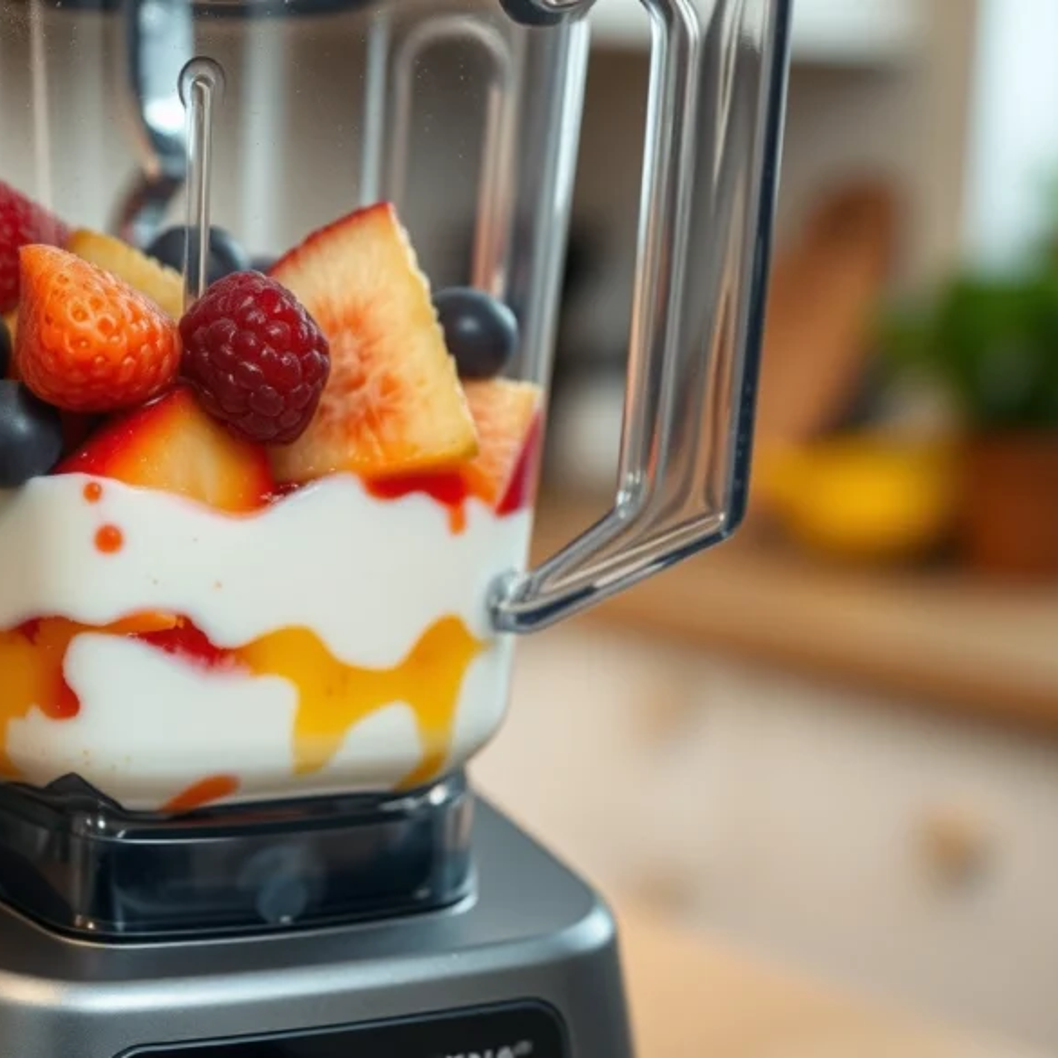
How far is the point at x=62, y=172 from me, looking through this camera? 0.62 meters
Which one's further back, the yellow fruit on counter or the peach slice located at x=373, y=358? the yellow fruit on counter
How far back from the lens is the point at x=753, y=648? 1.26 meters
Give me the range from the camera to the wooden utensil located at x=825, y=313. 1.52 meters
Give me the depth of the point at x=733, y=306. 0.62 meters
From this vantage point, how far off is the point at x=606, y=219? 1.69 meters
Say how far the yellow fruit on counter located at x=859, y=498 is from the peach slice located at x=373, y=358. 0.80 meters
